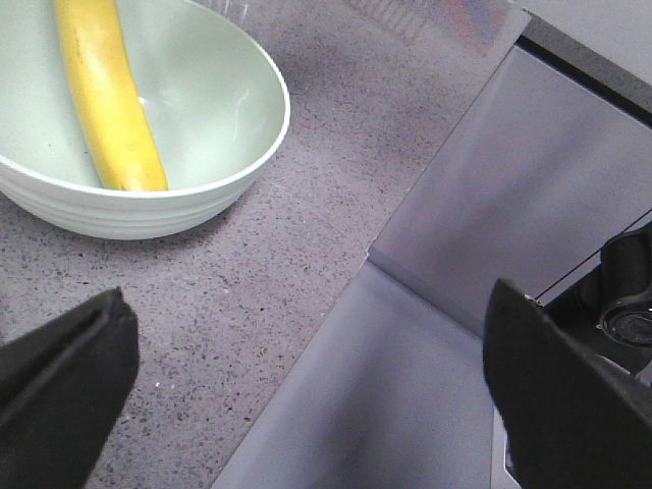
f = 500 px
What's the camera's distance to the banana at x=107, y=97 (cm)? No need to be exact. 32 cm
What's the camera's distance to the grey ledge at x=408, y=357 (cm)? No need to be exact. 106 cm
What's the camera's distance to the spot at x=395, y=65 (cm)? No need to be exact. 59 cm
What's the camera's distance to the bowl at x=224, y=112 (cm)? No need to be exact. 38 cm
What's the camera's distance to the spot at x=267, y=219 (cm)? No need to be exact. 38 cm
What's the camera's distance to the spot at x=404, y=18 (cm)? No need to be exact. 68 cm
